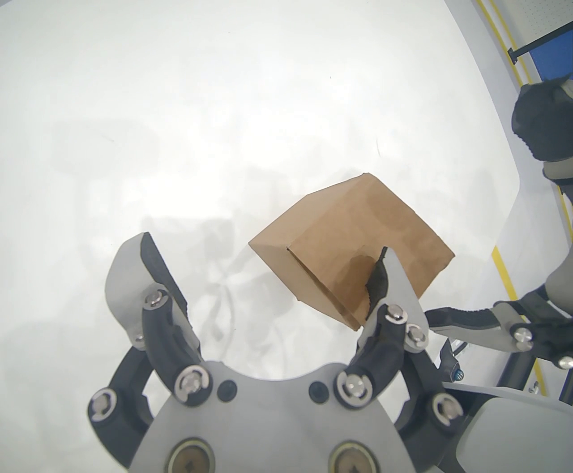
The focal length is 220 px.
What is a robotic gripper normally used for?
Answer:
A robotic gripper is normally used for grasping, holding and moving objects.
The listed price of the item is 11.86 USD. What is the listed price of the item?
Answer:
11.86 USD
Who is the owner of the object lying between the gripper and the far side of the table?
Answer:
The photo does not show who owns that object.
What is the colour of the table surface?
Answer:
The table surface is white.
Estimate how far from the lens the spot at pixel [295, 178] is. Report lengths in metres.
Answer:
0.213 m
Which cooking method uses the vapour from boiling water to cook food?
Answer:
Steaming
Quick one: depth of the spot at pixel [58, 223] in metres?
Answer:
0.142 m
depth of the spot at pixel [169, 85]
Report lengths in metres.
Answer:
0.167 m
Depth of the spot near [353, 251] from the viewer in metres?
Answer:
0.126 m
